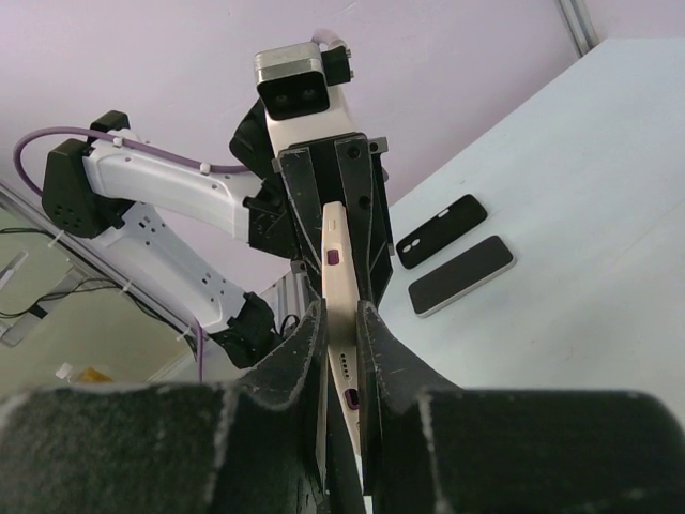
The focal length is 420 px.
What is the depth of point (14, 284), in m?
0.81
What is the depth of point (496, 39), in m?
0.79
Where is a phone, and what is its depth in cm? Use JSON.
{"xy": [488, 259], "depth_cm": 54.8}
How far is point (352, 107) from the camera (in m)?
0.80
